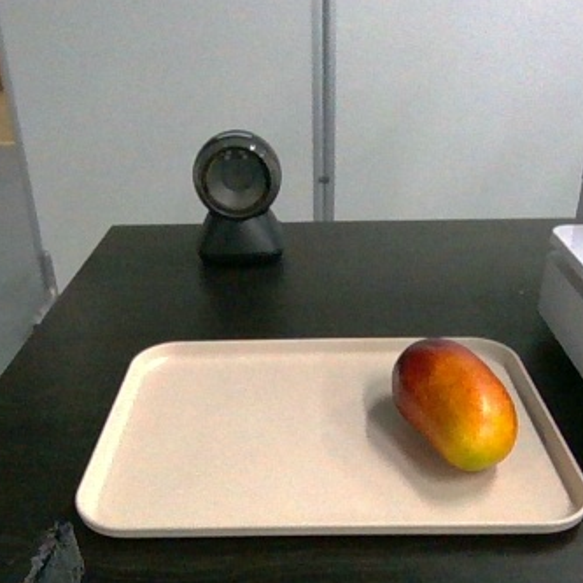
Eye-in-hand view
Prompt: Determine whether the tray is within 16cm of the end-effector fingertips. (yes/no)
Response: no

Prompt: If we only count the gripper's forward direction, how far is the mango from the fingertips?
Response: 29.7cm

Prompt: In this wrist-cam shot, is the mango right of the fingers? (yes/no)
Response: yes

